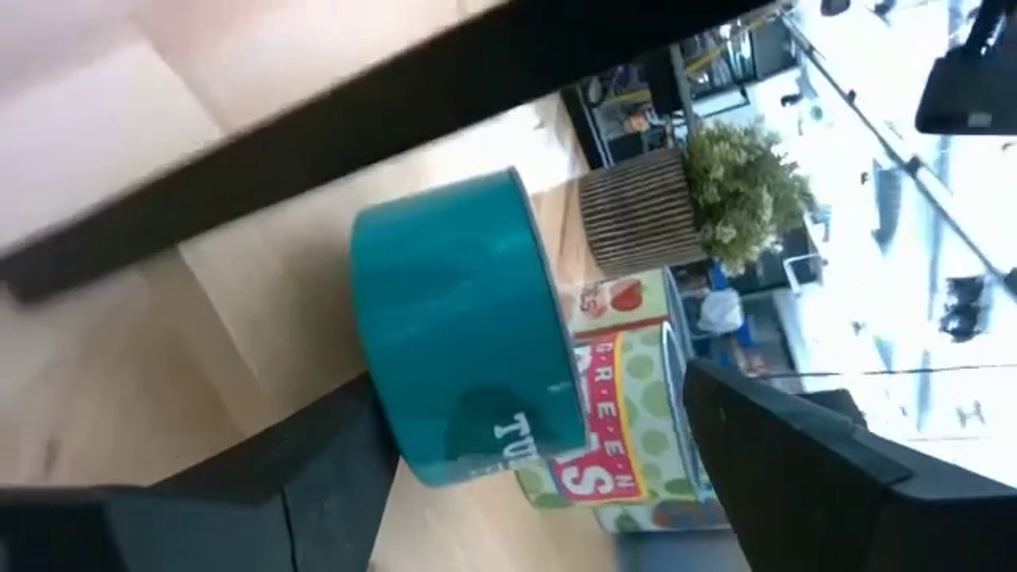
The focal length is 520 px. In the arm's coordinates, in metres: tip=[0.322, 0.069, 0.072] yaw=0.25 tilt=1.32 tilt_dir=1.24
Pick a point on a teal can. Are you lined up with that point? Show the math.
Teal can: at (461, 318)
Where the gripper would land if lowered straight down: (265, 430)
Error right in the image ≈ -0.025 m (measured parallel to the ground, though from here the point appears right of the landing spot)
Error up in the image ≈ 0.004 m
Image right, in the arm's axes = (cos(yaw), sin(yaw)) = (cos(0.25), sin(0.25)) = (0.969, 0.247)
Image up, in the arm's axes = (-sin(yaw), cos(yaw)) = (-0.247, 0.969)
Move = error right × image right + error up × image up = -0.025 × (0.969, 0.247) + 0.004 × (-0.247, 0.969) = (-0.025, -0.002) m
New position = tip + move = (0.322, 0.069) + (-0.025, -0.002) = (0.297, 0.067) m
Distance to move = √((-0.025)² + (-0.002)²) = 0.025 m
Lined up (within 0.02 m)? 0.025 ≥ 0.02, so no
